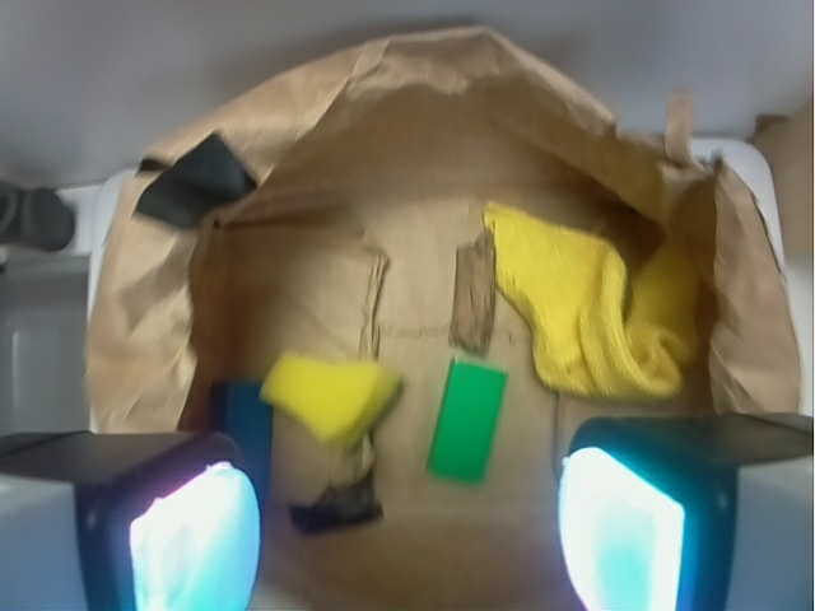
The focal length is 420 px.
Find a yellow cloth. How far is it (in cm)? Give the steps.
Pixel: (580, 312)
Endpoints: (502, 292), (699, 335)
Size in the image = sqrt((699 - 502)^2 + (335 - 292)^2) = 202 px
True size: about 9.5 cm
Distance = focal length * true size / size in the image = 420 * 9.5 / 202 = 19.8 cm
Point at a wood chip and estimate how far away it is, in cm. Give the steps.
Pixel: (474, 292)
Endpoints: (470, 352), (480, 233)
Size in the image = sqrt((480 - 470)^2 + (352 - 233)^2) = 119 px
True size: about 6.6 cm
Distance = focal length * true size / size in the image = 420 * 6.6 / 119 = 23.3 cm
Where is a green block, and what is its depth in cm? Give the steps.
Pixel: (466, 419)
Endpoints: (453, 480), (481, 363)
Size in the image = sqrt((481 - 453)^2 + (480 - 363)^2) = 120 px
True size: about 6.3 cm
Distance = focal length * true size / size in the image = 420 * 6.3 / 120 = 22.1 cm
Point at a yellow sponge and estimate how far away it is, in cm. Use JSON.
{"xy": [329, 392], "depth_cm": 19.7}
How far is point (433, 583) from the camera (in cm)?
21.9
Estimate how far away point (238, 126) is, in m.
0.144
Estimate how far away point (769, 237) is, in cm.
12.0
